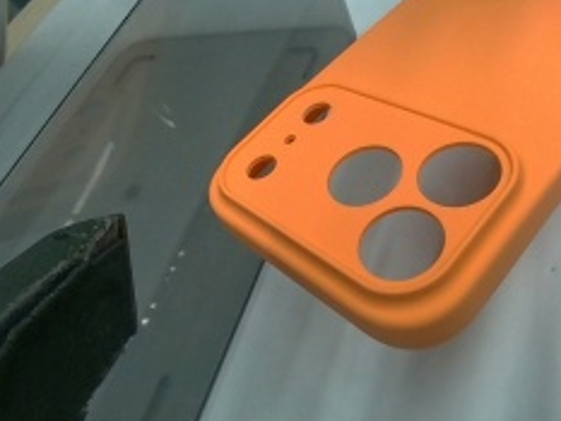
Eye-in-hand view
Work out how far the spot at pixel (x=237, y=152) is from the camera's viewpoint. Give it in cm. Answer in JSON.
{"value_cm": 13.4}
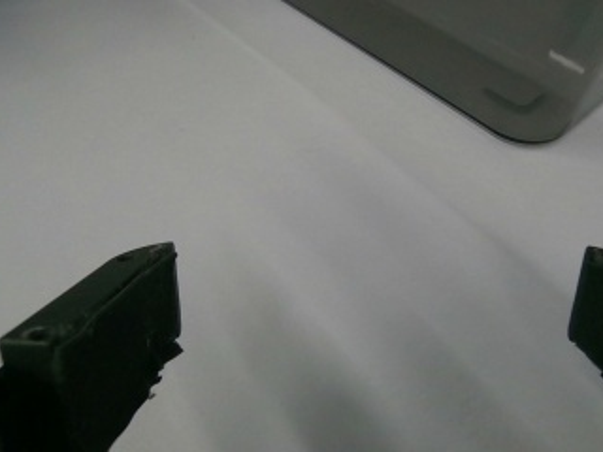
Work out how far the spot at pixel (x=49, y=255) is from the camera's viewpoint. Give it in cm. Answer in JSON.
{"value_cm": 16.8}
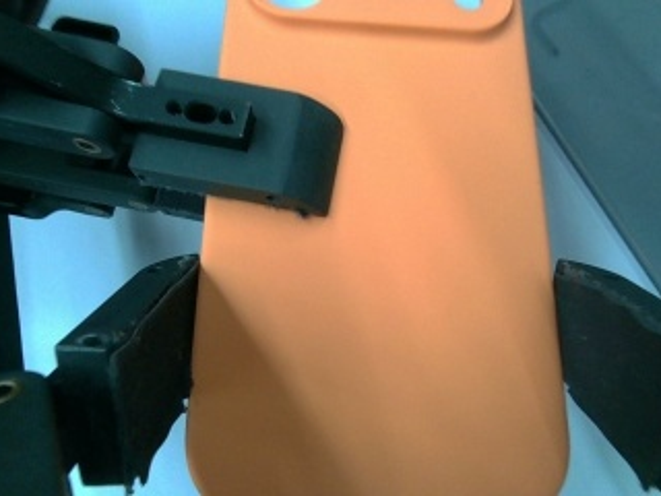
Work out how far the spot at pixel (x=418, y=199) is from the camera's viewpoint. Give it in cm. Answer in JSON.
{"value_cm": 8.4}
